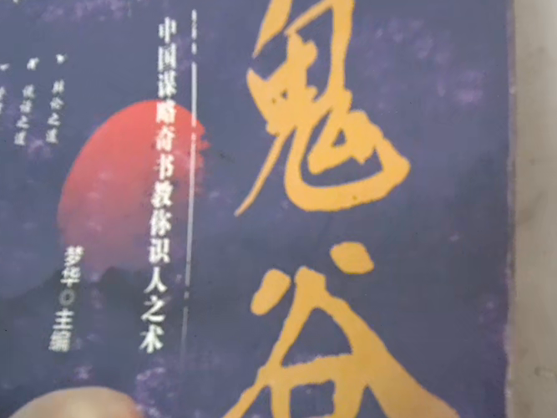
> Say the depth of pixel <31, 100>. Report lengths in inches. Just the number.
5.9
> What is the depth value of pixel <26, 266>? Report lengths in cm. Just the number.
13.4
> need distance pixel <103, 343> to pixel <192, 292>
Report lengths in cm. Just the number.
2.1
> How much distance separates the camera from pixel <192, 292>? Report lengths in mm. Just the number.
114
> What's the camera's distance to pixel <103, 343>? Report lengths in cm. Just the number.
11.9
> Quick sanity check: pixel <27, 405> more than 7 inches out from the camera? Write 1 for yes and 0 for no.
0
